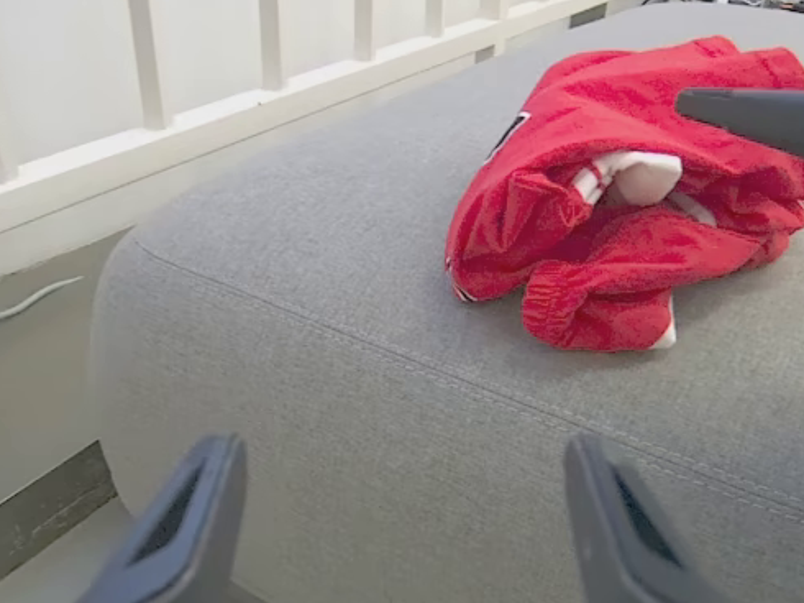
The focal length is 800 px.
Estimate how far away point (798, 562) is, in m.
0.33
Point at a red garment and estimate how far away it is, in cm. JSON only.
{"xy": [703, 209], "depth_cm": 39.4}
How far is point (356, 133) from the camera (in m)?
0.58
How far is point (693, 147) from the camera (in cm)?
37.1
